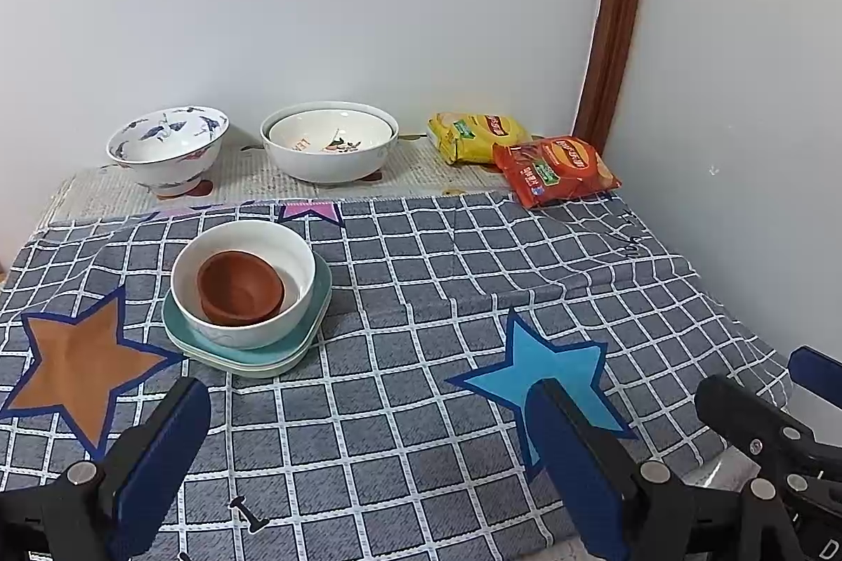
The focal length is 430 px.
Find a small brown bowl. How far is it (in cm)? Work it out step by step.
Position in the image: (240, 286)
Edges: (197, 288), (284, 288)
Size in the image = 284 - 197 = 87 px
Physical size ≈ 7.3 cm
Distance = focal length · physical size / size in the image = 430 · 7.3 / 87 = 36.1 cm
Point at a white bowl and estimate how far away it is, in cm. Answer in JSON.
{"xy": [271, 241], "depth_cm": 38.0}
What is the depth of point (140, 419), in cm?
30.9
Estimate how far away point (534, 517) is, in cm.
26.4
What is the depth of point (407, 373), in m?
0.365
